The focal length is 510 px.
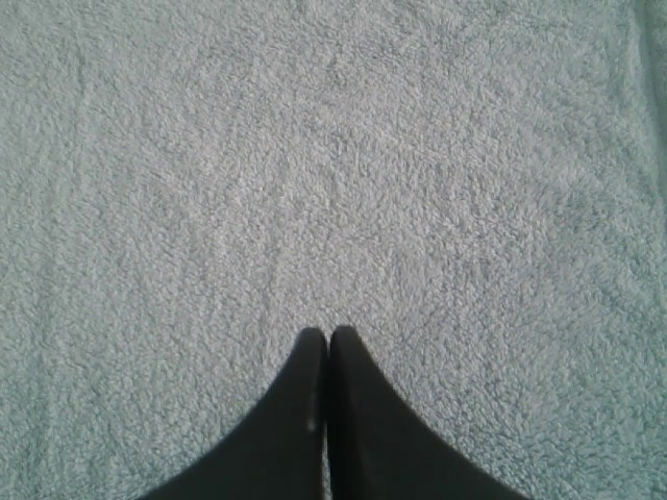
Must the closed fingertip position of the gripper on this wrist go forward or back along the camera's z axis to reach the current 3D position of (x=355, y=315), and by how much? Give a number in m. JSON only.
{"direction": "forward", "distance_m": 0.100}

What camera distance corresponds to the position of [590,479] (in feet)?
0.637

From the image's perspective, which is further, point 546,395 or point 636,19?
point 636,19

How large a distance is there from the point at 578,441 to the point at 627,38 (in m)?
0.184

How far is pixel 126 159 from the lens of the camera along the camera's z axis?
25.3cm

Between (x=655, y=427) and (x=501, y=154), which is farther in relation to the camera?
(x=501, y=154)

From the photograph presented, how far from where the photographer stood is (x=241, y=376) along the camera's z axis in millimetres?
217

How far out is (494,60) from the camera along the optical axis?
25.0 centimetres

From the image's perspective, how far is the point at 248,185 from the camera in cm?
24.3

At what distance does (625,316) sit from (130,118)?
0.243 meters

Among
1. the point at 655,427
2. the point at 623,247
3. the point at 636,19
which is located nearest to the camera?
the point at 655,427

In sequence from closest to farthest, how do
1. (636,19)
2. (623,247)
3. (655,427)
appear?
(655,427), (623,247), (636,19)

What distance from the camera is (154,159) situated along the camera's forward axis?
9.91 inches

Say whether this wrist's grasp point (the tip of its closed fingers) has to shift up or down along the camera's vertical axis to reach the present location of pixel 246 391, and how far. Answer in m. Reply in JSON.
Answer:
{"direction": "down", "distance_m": 0.036}

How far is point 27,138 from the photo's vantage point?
0.262 meters

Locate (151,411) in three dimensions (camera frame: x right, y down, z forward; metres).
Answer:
(-0.076, 0.077, 0.217)

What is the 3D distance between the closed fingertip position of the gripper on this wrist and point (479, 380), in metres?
0.110

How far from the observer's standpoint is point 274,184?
242mm

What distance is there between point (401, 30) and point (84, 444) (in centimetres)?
23.8

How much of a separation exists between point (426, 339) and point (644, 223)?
10.5 centimetres

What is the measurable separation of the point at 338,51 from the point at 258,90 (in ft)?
0.146

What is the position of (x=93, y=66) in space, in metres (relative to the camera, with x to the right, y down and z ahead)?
(-0.125, -0.085, 0.271)

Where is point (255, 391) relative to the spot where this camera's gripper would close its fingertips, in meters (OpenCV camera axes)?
(-0.031, 0.036, 0.094)

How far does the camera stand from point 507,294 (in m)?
0.217

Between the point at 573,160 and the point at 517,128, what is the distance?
28mm

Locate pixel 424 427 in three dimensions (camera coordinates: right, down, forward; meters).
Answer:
(0.014, 0.030, 0.077)

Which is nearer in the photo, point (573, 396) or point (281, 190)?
point (573, 396)
